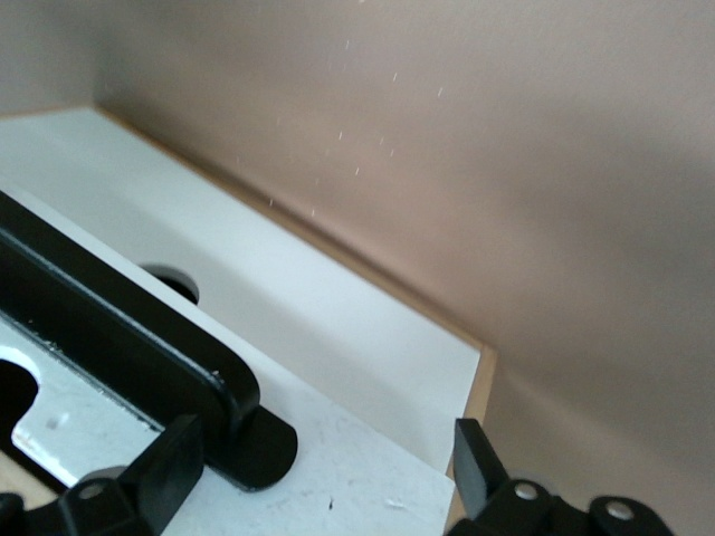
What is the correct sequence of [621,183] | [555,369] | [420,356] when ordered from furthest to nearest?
[555,369]
[420,356]
[621,183]

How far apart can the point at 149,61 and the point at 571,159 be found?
0.854 feet

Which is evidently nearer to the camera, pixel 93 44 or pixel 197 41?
pixel 197 41

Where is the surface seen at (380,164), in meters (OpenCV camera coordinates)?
(0.011, -0.060, 0.248)

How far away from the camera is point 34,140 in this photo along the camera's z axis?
0.255 m

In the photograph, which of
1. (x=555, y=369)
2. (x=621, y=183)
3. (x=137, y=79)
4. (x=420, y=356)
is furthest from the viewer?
(x=137, y=79)

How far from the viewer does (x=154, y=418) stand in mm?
157

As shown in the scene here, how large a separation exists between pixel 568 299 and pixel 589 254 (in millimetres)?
30

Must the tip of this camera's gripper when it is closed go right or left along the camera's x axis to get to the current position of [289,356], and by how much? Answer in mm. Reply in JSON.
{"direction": "left", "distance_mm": 23}

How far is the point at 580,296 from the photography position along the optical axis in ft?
0.781

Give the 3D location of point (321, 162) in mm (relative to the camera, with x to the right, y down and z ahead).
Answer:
(-24, -65, 262)

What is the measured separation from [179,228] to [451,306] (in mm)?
169

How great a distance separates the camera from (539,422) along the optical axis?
0.288m

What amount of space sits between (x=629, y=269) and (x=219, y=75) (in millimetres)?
257

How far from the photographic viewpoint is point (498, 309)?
10.27 inches

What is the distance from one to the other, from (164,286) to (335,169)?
118mm

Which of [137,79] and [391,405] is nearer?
[391,405]

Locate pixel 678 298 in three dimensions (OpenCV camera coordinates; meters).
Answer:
(0.163, 0.015, 0.219)

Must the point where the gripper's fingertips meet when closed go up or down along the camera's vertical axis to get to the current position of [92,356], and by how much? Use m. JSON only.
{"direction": "up", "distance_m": 0.027}

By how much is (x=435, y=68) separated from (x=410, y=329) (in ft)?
0.460

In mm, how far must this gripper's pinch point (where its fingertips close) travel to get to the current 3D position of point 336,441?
18

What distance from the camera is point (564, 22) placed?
0.185 metres

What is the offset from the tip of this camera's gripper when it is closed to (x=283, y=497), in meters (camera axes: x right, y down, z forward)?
(-0.017, 0.023, -0.008)

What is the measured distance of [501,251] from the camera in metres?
0.244

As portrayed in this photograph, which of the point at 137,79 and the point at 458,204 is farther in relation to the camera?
the point at 137,79

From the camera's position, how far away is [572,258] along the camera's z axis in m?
0.230

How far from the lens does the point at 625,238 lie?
216 millimetres
